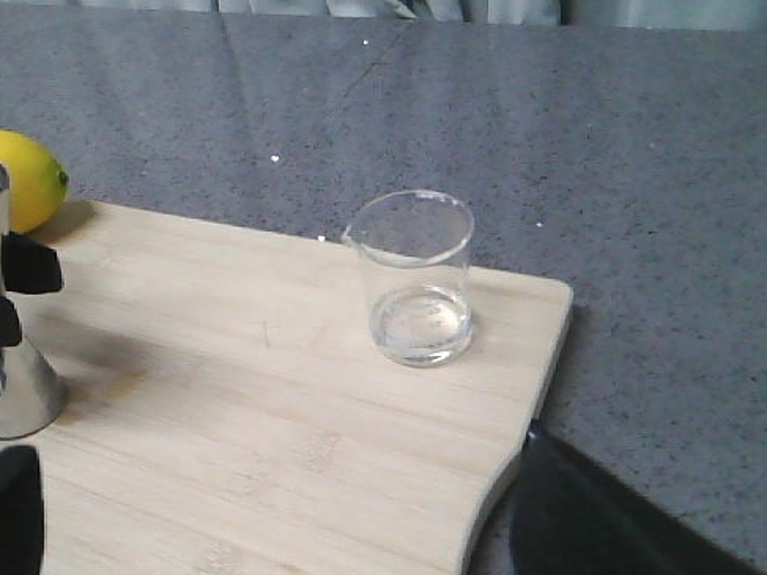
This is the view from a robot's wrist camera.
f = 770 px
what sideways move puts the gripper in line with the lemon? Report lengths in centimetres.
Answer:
left by 13.5 centimeters
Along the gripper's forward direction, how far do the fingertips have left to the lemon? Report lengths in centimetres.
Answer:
roughly 32.8 centimeters
